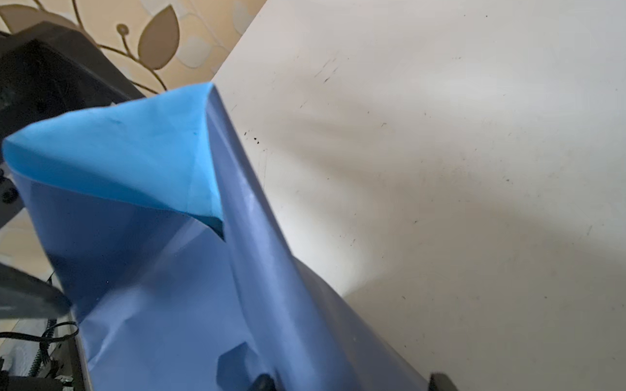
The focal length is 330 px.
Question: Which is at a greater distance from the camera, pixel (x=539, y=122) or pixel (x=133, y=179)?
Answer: Pixel (x=539, y=122).

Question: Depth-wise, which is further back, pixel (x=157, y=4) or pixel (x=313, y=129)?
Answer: Pixel (x=157, y=4).

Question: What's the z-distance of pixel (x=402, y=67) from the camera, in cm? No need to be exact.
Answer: 33 cm.

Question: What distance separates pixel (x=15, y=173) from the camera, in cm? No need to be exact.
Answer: 12 cm.

